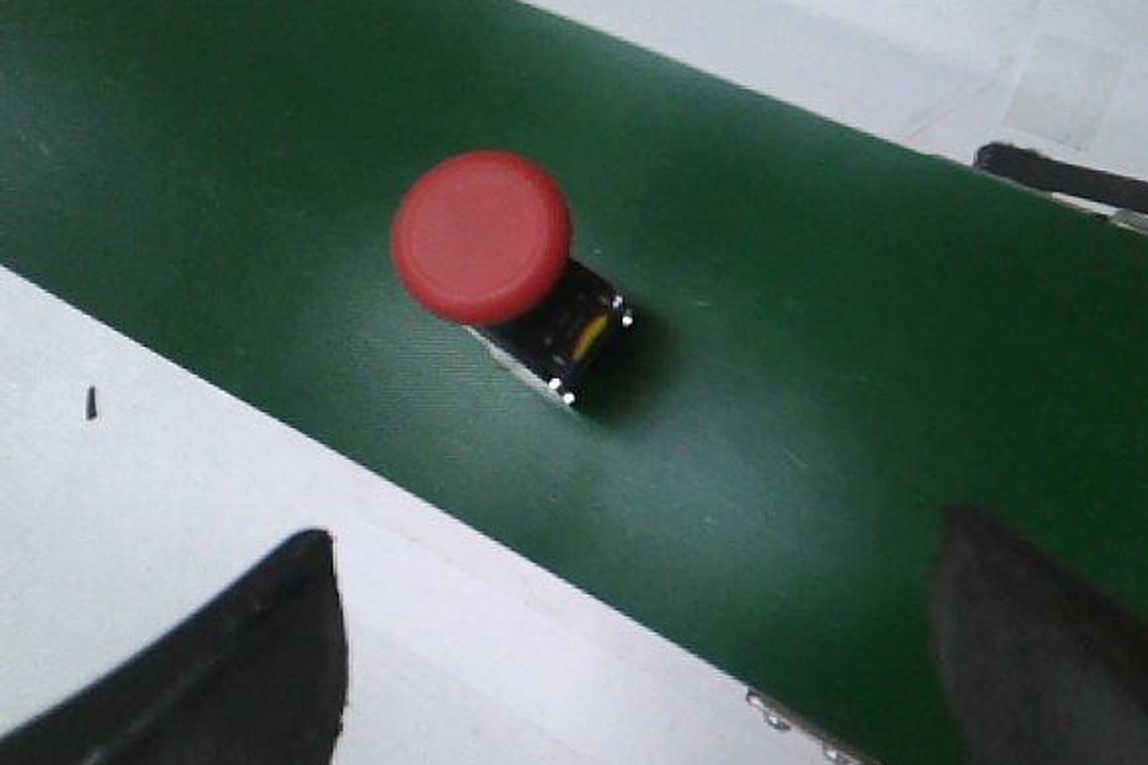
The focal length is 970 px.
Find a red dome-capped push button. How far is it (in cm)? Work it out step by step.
Position in the image: (482, 230)
Edge pixels: (393, 238), (570, 238)
Apparent size = 570 - 393 = 177 px
Actual size ≈ 3.4 cm
Depth = focal length × actual size / apparent size = 970 × 3.4 / 177 = 18.6 cm
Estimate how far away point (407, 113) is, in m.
0.30
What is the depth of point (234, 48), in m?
0.31
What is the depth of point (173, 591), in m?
0.34
